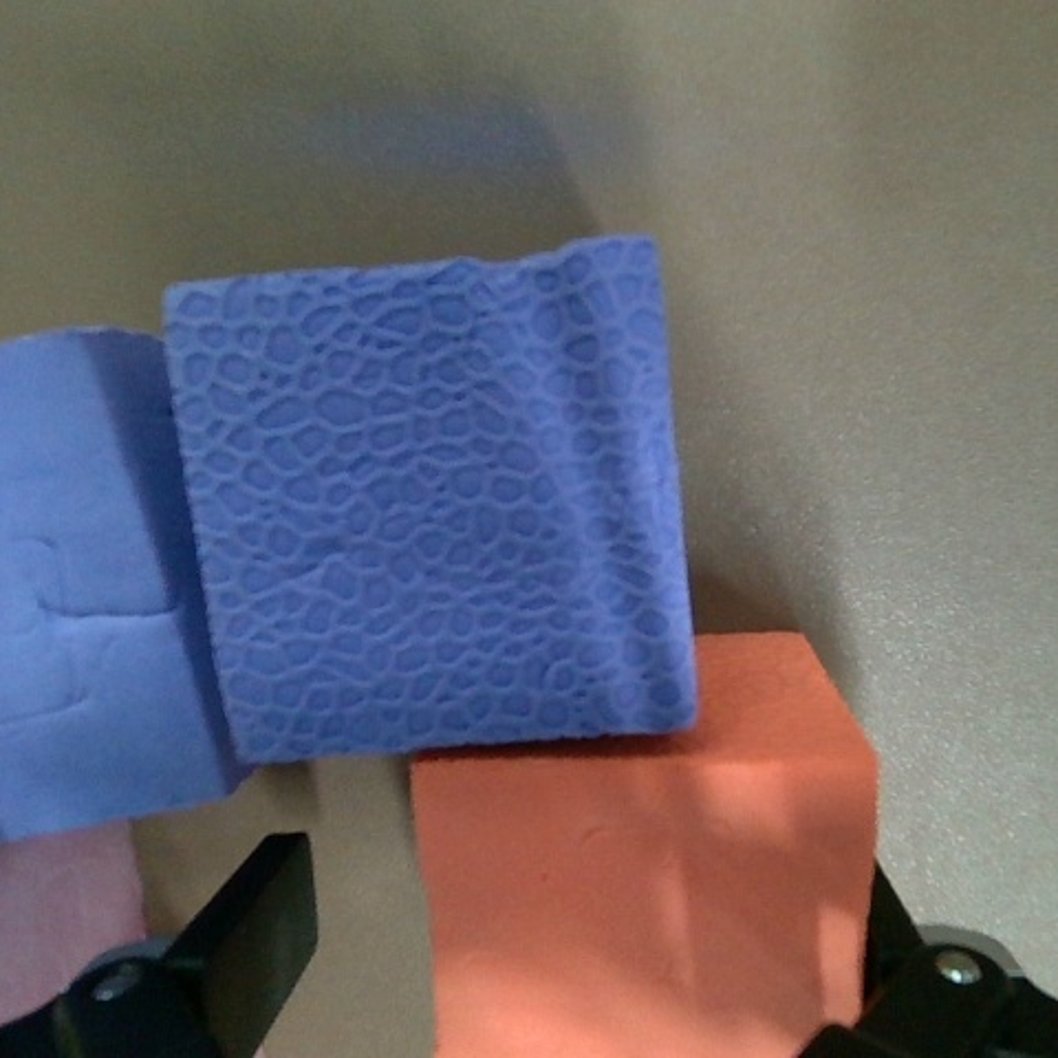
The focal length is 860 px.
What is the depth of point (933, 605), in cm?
16.3
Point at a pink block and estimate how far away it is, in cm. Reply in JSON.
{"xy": [12, 920], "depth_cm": 13.3}
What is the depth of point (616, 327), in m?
0.097
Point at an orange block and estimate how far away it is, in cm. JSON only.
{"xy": [644, 898], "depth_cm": 11.0}
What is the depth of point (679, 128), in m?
0.154
